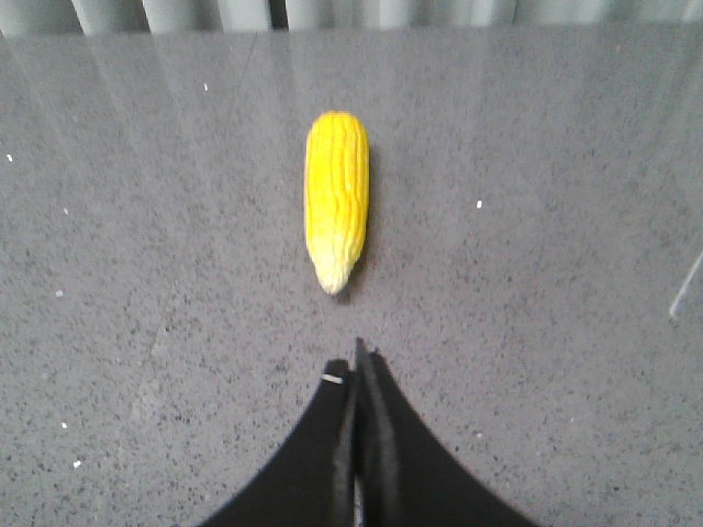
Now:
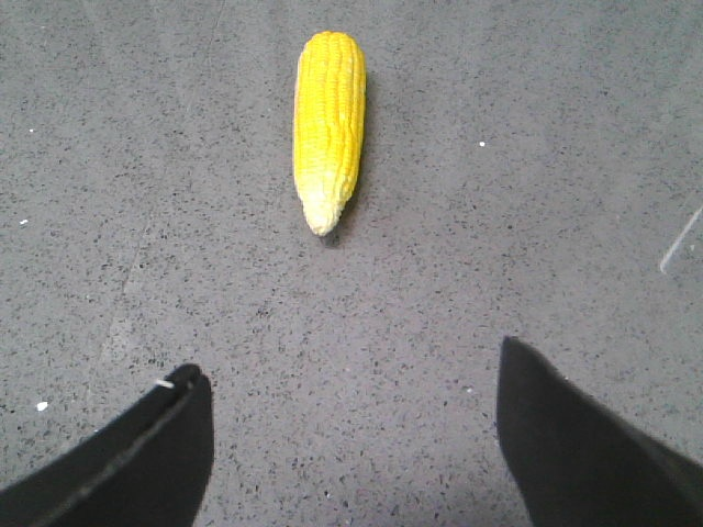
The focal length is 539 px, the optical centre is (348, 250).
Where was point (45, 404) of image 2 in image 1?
[79, 462]
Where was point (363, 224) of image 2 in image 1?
[371, 282]
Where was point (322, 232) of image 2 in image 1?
[333, 291]
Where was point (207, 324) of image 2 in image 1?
[228, 381]
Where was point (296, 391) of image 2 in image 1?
hidden
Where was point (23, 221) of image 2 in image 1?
[58, 292]
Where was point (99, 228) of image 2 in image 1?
[128, 296]
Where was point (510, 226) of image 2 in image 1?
[510, 278]
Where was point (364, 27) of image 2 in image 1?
[365, 105]
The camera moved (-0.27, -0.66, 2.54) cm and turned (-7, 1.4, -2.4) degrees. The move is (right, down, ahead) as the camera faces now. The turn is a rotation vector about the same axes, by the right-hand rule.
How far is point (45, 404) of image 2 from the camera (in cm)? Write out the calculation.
In image 1: (79, 462)
Lens distortion: small
With the camera's turn undone = (79, 462) rotated by (7, -1.4, 2.4) degrees = (66, 380)
Shift in y = 380 − 404 = -24 px
Pixels from centre = 380 − 250 = 130 px
Depth = (focal length × move down − pixels from centre × move ahead) / shift = (539 × (-0.66) − 130 × 2.54) / (-24) = (-355.74 − 330.2) / (-24) = -685.94 / (-24) = 28.6 cm
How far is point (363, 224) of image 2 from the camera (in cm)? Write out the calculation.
In image 1: (371, 282)
Lens distortion: small
With the camera's turn undone = (371, 282) rotated by (7, -1.4, 2.4) degrees = (358, 217)
Shift in y = 217 − 224 = -7 px, too small to triangulate
Depth by eye ≈ 35.5 cm
